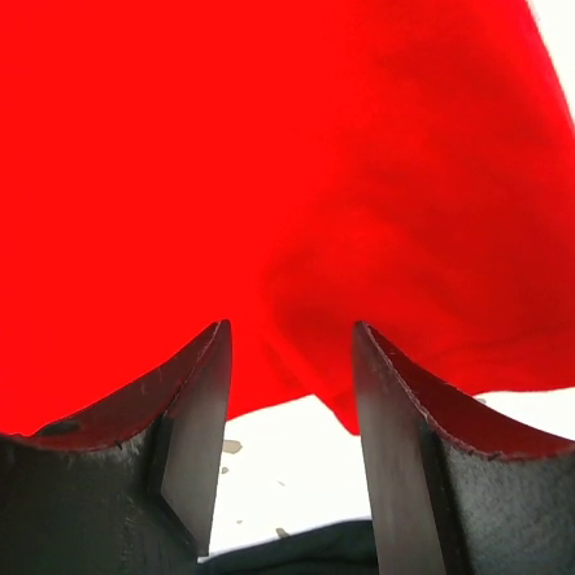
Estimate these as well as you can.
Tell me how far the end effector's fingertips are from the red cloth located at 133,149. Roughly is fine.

Roughly 7 cm.

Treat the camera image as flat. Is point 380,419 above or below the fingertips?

Below.

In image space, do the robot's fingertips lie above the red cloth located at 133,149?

No.

